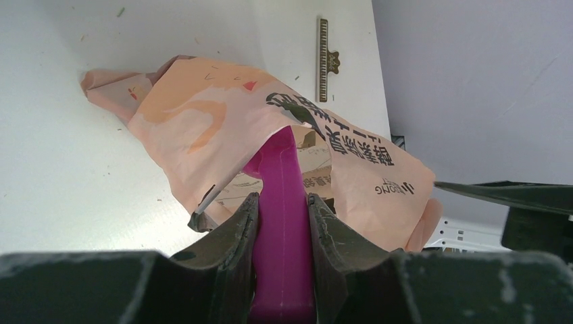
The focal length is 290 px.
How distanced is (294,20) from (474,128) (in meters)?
0.491

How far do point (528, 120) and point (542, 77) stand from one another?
87 mm

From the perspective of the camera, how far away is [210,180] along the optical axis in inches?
6.48

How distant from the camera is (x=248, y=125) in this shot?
0.172m

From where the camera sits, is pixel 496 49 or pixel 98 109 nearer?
pixel 98 109

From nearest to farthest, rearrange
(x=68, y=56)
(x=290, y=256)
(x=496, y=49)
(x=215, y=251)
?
1. (x=215, y=251)
2. (x=290, y=256)
3. (x=68, y=56)
4. (x=496, y=49)

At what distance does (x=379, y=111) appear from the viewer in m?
0.691

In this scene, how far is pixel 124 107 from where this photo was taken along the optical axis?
285 mm

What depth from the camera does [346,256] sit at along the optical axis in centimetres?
7.0

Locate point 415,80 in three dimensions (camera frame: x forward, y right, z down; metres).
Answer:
(0.710, 0.313, -0.202)

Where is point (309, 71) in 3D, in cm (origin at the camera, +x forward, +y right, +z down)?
(50.3, 3.7, -15.9)

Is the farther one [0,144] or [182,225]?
[182,225]

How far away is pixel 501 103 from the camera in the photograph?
613 mm

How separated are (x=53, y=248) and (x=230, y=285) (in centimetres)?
29.3

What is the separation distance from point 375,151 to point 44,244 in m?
0.312

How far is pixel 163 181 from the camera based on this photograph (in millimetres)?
335

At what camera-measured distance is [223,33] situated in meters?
0.378

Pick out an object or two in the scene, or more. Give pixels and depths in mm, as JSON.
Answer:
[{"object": "magenta scoop", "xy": [282, 223], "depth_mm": 116}, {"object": "small ruled strip", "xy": [323, 59], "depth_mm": 518}]
